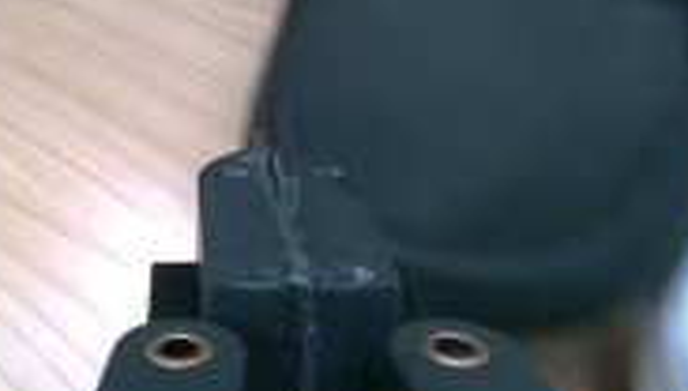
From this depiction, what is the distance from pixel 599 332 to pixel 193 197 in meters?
0.097

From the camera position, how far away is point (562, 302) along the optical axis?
0.499ft

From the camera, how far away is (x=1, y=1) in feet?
0.809

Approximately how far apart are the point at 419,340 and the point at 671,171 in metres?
0.102

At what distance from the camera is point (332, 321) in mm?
77

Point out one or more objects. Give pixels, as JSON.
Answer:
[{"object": "flip-flop", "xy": [539, 43]}]

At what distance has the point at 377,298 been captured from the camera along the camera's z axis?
77 millimetres

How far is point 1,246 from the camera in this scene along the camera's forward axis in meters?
0.197

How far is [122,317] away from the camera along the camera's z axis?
18.5 centimetres

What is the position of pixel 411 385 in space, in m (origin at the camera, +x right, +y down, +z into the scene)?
(0.005, 0.015, 0.069)

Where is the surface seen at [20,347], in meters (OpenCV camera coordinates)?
(-0.075, 0.036, 0.181)

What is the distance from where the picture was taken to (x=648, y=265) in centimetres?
15.3

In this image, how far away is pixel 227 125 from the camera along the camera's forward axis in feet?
0.711
